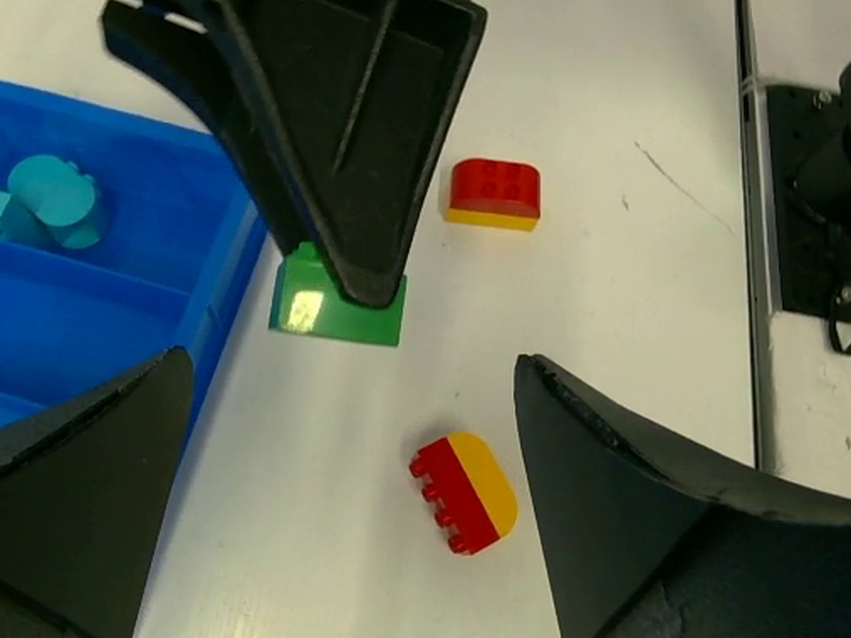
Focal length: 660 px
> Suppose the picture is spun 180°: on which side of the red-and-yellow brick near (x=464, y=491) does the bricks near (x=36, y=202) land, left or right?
right
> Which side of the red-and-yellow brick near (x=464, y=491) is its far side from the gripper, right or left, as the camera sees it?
right
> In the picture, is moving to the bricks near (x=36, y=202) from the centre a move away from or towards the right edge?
away from
